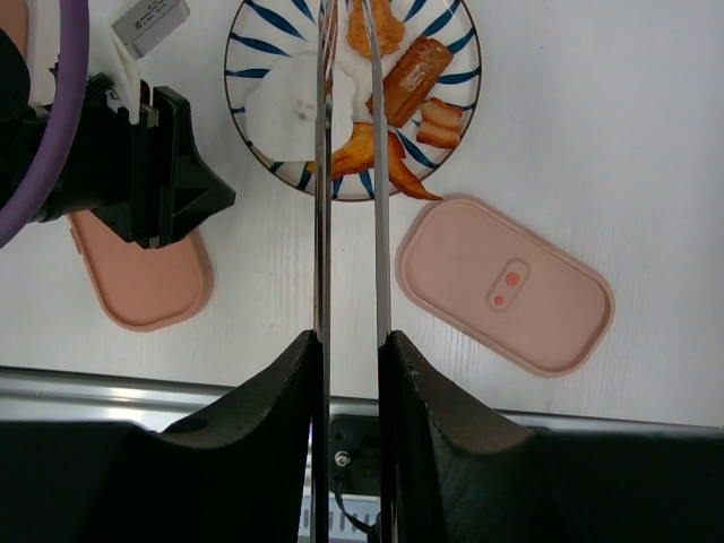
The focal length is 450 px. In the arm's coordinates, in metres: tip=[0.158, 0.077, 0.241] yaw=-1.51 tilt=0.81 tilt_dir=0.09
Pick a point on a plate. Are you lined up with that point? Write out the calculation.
Plate: pixel (273, 31)
Spot straight below the gripper: (363, 281)
Offset right in the image ≈ -0.074 m
Offset up in the image ≈ 0.205 m
Image right, in the arm's axes = (cos(yaw), sin(yaw)) = (cos(-1.51), sin(-1.51)) = (0.061, -0.998)
Image up, in the arm's axes = (-sin(yaw), cos(yaw)) = (0.998, 0.061)
Move = offset right × image right + offset up × image up = -0.074 × (0.061, -0.998) + 0.205 × (0.998, 0.061) = (0.200, 0.086) m
Target = tip + move = (0.158, 0.077) + (0.200, 0.086) = (0.358, 0.163) m
Length of the move = √(0.200² + 0.086²) = 0.218 m
Lined up (within 0.02 m)? 0.218 ≥ 0.02, so no
